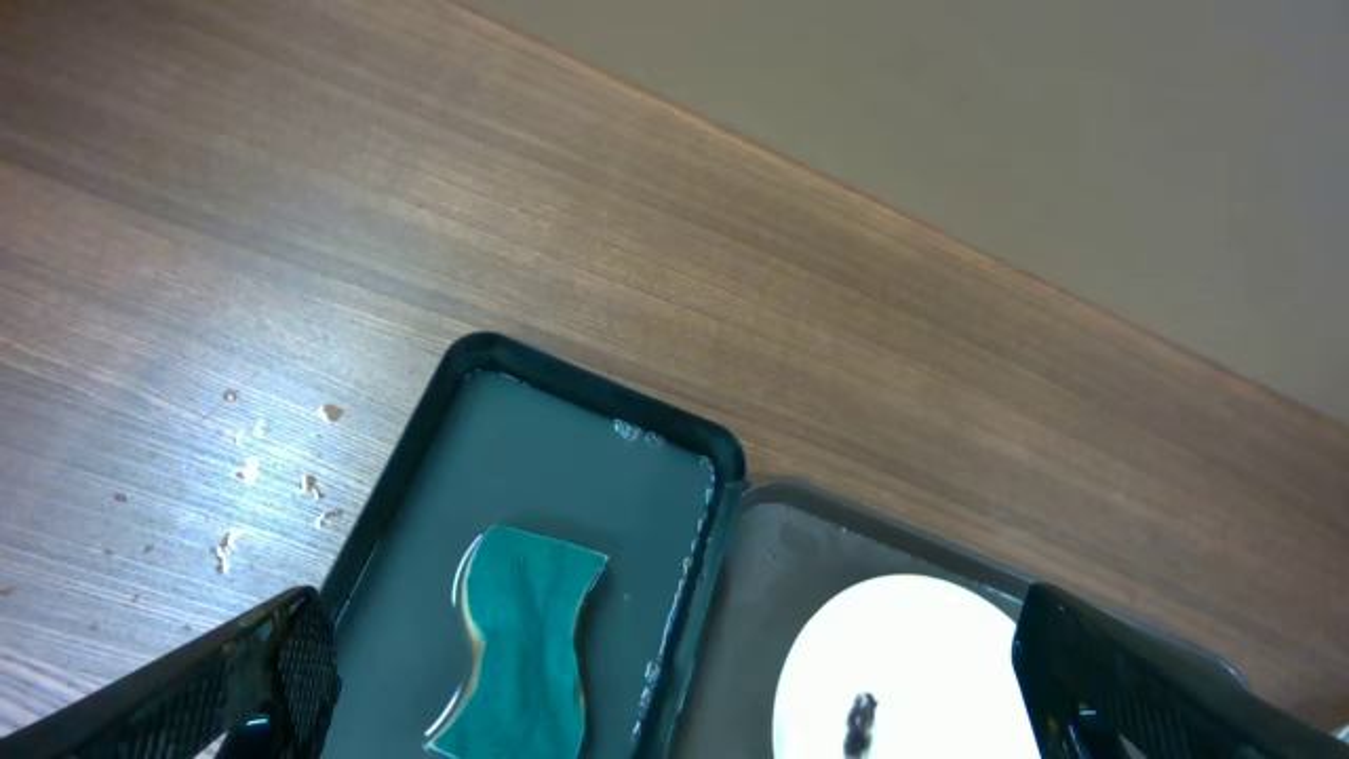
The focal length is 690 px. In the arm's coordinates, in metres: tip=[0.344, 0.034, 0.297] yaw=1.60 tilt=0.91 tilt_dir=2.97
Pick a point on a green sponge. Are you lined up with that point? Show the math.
Green sponge: pixel (528, 578)
Spot straight below the gripper: (532, 669)
Error right in the image ≈ -0.007 m
Error up in the image ≈ 0.044 m
Image right, in the arm's axes = (cos(yaw), sin(yaw)) = (cos(1.60), sin(1.60)) = (-0.029, 1.000)
Image up, in the arm's axes = (-sin(yaw), cos(yaw)) = (-1.000, -0.029)
Move = error right · image right + error up · image up = -0.007 · (-0.029, 1.000) + 0.044 · (-1.000, -0.029) = (-0.044, -0.008) m
Goal = tip + move = (0.344, 0.034) + (-0.044, -0.008) = (0.300, 0.026) m
Distance to move = √((-0.044)² + (-0.008)²) = 0.045 m
Lined up (within 0.02 m)? 0.045 ≥ 0.02, so no
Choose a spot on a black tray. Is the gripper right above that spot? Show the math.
Black tray: pixel (544, 452)
Spot straight below the gripper: (532, 669)
Error right in the image ≈ -0.002 m
Error up in the image ≈ 0.122 m
Image right, in the arm's axes = (cos(yaw), sin(yaw)) = (cos(1.60), sin(1.60)) = (-0.029, 1.000)
Image up, in the arm's axes = (-sin(yaw), cos(yaw)) = (-1.000, -0.029)
Move = error right · image right + error up · image up = -0.002 · (-0.029, 1.000) + 0.122 · (-1.000, -0.029) = (-0.122, -0.006) m
Goal = tip + move = (0.344, 0.034) + (-0.122, -0.006) = (0.222, 0.028) m
Distance to move = √((-0.122)² + (-0.006)²) = 0.122 m
Lined up (within 0.02 m)? 0.122 ≥ 0.02, so no
